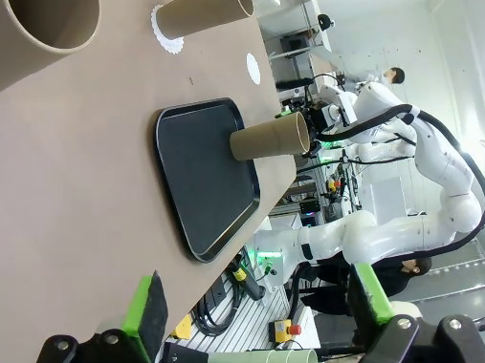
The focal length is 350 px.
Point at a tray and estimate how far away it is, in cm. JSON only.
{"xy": [204, 178], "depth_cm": 62.1}
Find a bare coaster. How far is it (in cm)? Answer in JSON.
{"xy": [253, 69], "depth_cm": 100.0}
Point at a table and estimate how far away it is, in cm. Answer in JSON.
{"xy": [69, 202], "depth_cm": 33.9}
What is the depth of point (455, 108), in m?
4.56
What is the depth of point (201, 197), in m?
0.60
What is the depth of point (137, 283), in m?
0.41
